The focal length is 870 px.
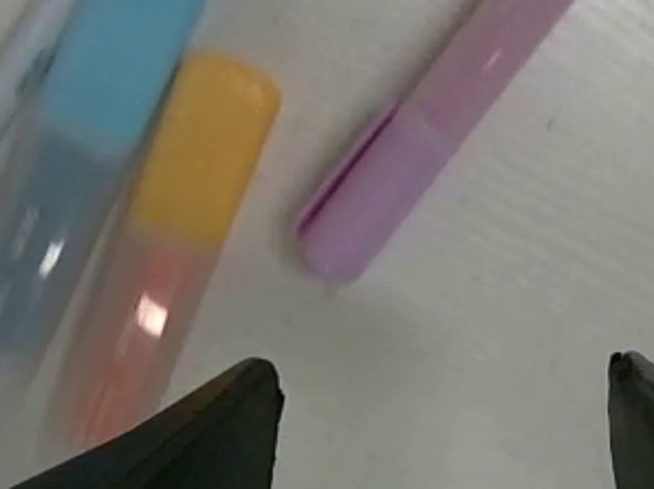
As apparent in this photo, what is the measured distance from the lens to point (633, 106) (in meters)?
0.219

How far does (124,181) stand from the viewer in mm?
214

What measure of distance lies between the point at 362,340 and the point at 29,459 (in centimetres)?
9.0

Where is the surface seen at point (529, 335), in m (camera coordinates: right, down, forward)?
(0.055, 0.025, 0.232)

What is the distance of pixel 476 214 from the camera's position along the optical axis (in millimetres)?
225

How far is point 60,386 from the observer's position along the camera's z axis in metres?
0.231

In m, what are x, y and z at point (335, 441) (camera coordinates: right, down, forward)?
(0.003, 0.053, 0.237)

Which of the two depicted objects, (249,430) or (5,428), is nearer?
(249,430)

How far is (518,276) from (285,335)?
0.063m

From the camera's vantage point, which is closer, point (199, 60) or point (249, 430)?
point (249, 430)

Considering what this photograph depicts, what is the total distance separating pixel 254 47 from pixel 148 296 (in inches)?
2.53

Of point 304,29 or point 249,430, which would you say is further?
point 304,29

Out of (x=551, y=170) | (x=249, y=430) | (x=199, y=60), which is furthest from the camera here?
(x=551, y=170)

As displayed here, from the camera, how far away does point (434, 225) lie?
0.225 metres

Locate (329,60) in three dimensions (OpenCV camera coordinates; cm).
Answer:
(0.1, -4.5, 21.5)

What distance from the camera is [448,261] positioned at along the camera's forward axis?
22.7 cm

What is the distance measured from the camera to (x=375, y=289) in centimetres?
22.8

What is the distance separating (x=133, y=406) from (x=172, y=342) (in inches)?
0.75

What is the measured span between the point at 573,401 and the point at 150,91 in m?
0.137

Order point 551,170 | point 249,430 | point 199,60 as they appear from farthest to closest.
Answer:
1. point 551,170
2. point 199,60
3. point 249,430

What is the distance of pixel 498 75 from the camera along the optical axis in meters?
0.212

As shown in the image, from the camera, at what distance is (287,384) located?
233 mm

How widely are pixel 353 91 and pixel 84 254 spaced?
0.246ft
